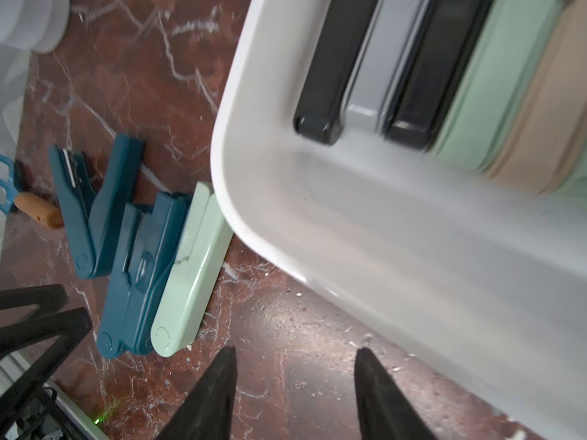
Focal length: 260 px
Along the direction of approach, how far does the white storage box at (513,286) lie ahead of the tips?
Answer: Still 2.1 inches.
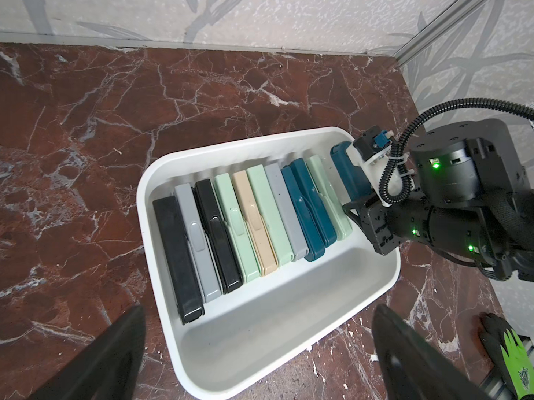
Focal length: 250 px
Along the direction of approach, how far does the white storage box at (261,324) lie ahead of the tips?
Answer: Still 6.0 inches.
